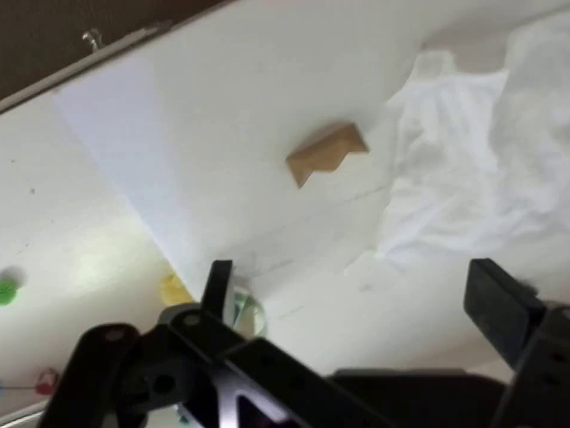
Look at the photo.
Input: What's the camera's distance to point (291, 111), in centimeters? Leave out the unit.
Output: 33.9
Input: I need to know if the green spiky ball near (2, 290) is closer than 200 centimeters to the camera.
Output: Yes
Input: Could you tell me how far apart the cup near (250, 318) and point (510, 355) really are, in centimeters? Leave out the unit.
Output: 29.1
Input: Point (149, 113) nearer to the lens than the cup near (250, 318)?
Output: Yes
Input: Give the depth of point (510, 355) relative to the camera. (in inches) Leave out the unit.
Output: 5.2
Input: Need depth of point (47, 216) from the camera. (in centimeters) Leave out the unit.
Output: 60.4
